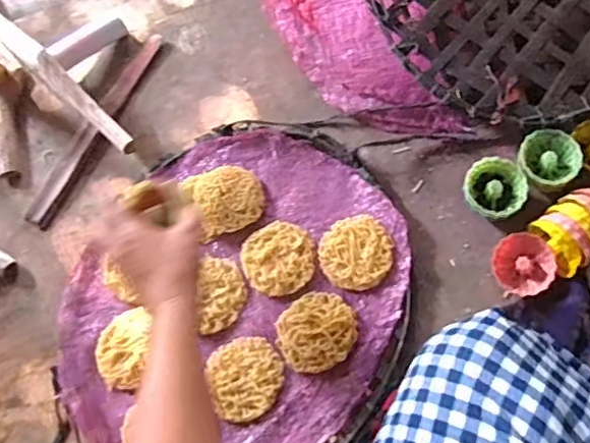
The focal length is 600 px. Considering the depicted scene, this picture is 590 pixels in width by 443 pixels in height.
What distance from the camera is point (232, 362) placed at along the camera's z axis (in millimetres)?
639

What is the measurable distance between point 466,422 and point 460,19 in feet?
1.40

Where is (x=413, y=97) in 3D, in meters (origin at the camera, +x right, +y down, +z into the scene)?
(0.139, -0.144, 0.675)

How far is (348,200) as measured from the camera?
670mm

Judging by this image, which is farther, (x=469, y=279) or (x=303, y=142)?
(x=303, y=142)

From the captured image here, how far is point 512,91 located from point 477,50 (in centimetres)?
6.1

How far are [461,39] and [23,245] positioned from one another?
1.768 feet

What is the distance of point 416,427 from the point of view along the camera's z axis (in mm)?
479

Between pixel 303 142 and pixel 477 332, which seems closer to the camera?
pixel 477 332

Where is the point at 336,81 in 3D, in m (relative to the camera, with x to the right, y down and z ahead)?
(0.050, -0.166, 0.698)

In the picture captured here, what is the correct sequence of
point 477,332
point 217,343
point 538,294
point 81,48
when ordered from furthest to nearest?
point 81,48, point 217,343, point 538,294, point 477,332

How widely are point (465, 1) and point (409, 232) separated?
277mm

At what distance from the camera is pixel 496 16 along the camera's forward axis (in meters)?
0.65

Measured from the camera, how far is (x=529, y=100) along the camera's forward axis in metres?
0.63

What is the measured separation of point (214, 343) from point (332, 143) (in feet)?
0.80

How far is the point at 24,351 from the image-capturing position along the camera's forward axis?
0.69m

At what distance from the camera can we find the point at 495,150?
0.65 metres

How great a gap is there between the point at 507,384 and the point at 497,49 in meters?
0.37

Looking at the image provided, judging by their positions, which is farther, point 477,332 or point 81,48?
point 81,48

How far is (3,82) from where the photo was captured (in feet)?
2.56

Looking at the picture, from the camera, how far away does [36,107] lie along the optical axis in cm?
77.7

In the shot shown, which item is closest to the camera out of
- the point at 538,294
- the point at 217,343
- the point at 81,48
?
the point at 538,294

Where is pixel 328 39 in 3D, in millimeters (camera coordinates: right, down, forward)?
(40, -218, 697)
